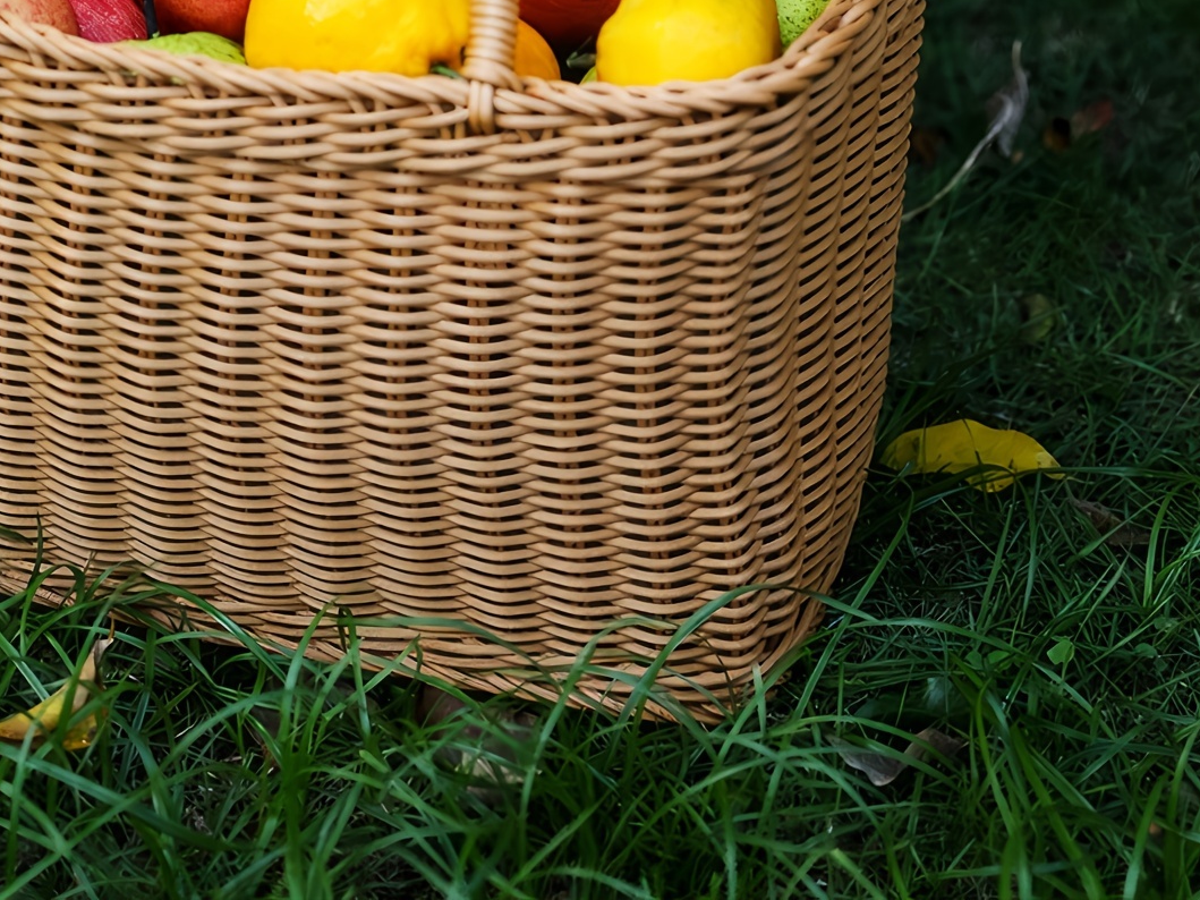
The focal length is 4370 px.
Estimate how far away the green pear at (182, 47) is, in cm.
145.3
